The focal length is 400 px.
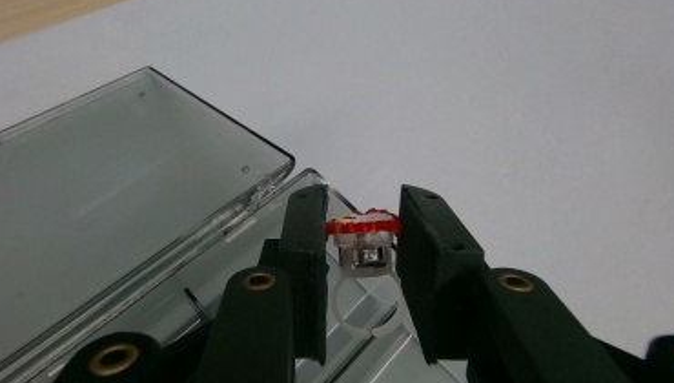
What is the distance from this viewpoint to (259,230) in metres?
0.166

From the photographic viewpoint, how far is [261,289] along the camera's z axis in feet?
0.223

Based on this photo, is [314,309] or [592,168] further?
[592,168]

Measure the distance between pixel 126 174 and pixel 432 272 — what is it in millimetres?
169

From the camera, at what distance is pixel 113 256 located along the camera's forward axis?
0.560ft

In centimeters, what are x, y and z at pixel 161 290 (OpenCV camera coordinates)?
(-7.1, 4.0, 15.7)

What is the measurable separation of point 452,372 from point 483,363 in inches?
4.43

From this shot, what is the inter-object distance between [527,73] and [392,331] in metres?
0.219

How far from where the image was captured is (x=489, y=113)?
26.1 cm

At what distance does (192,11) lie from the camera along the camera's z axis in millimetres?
267

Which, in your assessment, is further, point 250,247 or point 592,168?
point 592,168

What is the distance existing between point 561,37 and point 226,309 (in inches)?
14.00

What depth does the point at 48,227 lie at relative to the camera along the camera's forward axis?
0.568 ft

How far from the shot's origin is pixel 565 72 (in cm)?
29.8

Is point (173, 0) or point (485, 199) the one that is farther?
point (173, 0)

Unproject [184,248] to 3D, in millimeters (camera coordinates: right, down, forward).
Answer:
(-53, 20, 136)

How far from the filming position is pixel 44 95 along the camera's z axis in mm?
214
